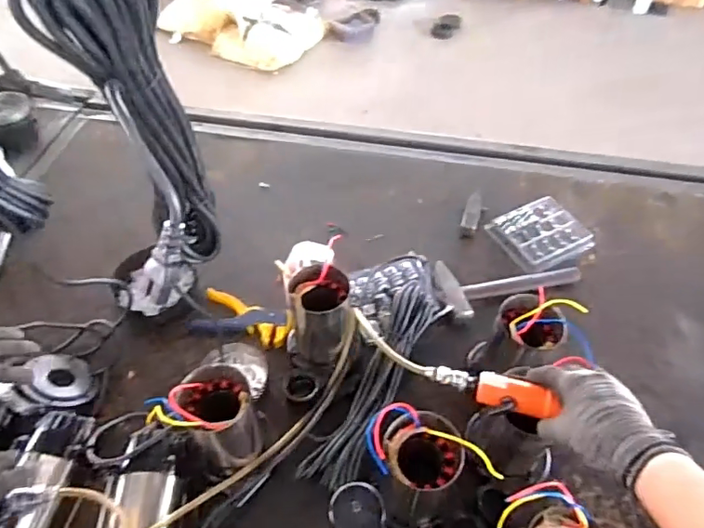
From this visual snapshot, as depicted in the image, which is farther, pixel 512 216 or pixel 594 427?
pixel 512 216

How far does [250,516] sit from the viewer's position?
69.0 cm

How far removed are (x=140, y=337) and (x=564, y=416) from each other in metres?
0.664

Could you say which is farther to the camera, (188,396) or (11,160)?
(11,160)

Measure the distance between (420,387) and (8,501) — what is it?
1.839ft

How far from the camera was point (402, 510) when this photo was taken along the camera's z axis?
2.326 feet

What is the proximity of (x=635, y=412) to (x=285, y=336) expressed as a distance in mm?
522

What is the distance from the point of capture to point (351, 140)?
1236mm

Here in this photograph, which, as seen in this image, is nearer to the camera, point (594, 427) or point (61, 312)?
point (594, 427)

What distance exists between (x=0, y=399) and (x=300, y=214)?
63.2 centimetres

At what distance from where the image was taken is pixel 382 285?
0.951 m

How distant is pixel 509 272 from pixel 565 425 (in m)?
0.518

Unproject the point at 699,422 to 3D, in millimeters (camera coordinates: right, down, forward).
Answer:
(530, 242, 800)

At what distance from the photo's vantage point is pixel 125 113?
0.353m

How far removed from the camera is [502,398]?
0.610 meters

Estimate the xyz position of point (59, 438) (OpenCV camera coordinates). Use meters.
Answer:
(-0.392, 0.233, 0.702)

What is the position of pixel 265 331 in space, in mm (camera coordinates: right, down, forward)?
(-146, 113, 884)

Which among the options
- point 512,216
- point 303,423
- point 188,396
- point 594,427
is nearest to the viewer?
point 594,427

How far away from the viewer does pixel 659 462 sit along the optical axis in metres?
0.459

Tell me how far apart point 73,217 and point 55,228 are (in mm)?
39

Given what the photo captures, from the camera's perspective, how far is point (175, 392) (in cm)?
64.1

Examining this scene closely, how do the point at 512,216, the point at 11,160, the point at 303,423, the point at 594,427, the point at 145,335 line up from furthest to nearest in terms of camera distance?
the point at 11,160, the point at 512,216, the point at 145,335, the point at 303,423, the point at 594,427

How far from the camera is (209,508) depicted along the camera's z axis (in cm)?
68.5
